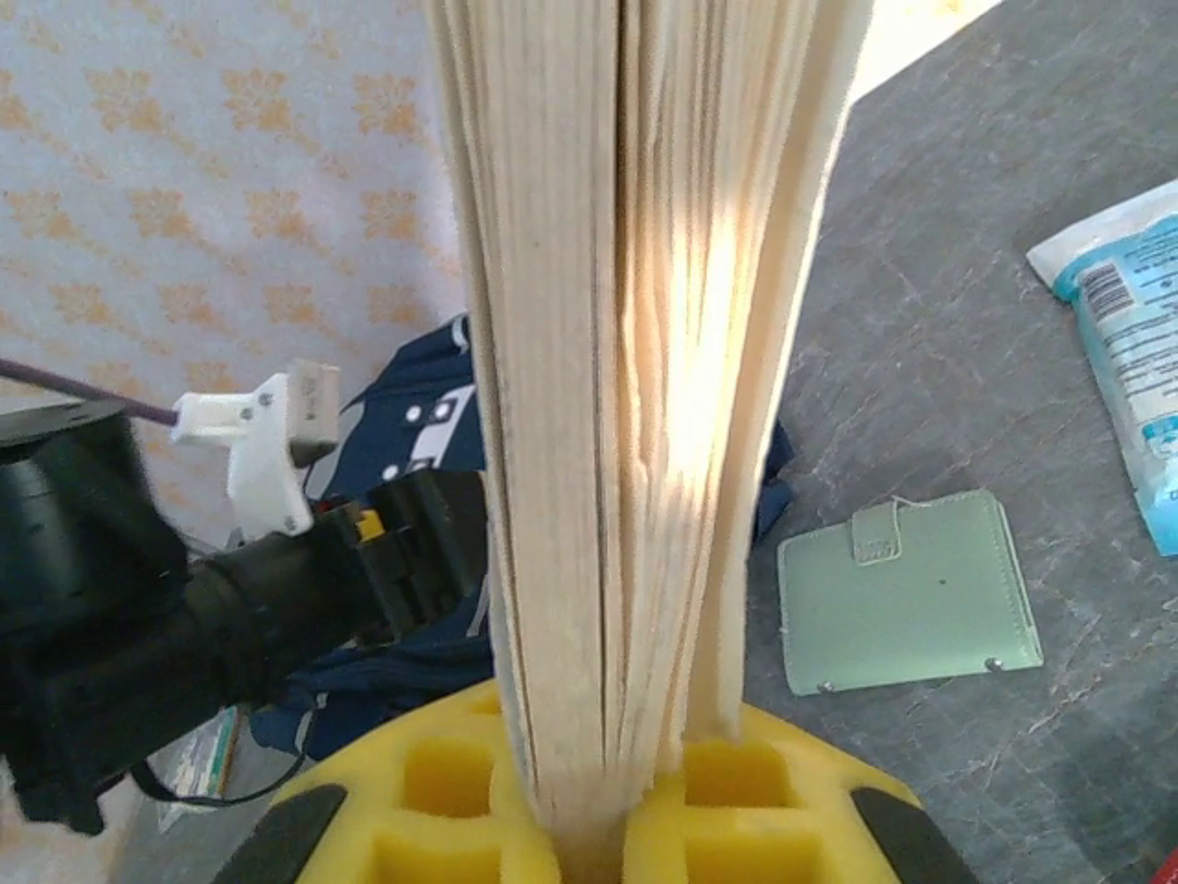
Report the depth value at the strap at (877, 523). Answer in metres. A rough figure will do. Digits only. 0.34
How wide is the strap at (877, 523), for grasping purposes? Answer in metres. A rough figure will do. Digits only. 0.02
